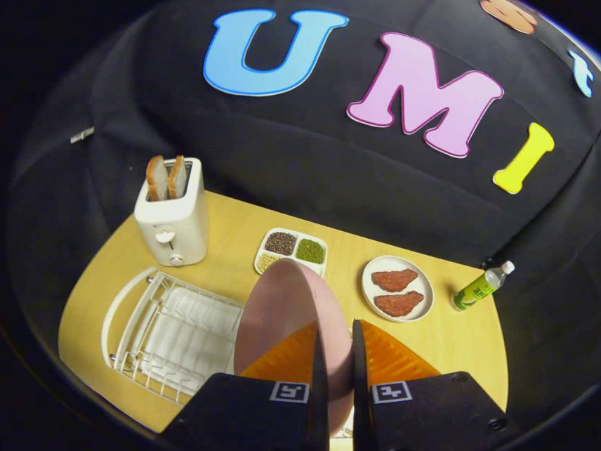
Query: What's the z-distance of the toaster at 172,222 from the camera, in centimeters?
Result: 34.4 cm
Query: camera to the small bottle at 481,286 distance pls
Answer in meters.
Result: 0.413 m
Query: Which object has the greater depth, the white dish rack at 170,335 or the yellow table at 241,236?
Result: the yellow table
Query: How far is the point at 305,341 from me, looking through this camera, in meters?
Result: 0.108 m
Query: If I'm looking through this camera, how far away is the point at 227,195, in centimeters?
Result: 68.4 cm
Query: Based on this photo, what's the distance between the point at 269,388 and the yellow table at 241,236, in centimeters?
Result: 50.3 cm
